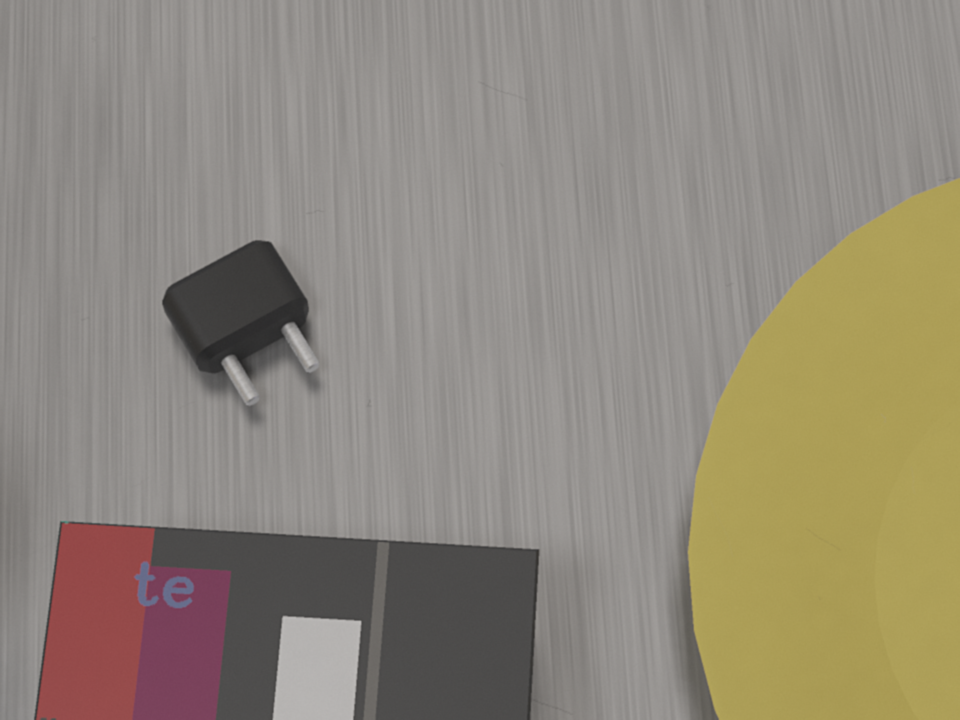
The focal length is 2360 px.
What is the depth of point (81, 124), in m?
0.692
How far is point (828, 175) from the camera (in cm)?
68.6
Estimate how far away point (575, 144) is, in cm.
69.0
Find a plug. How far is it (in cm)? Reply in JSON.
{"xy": [239, 312], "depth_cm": 65.1}
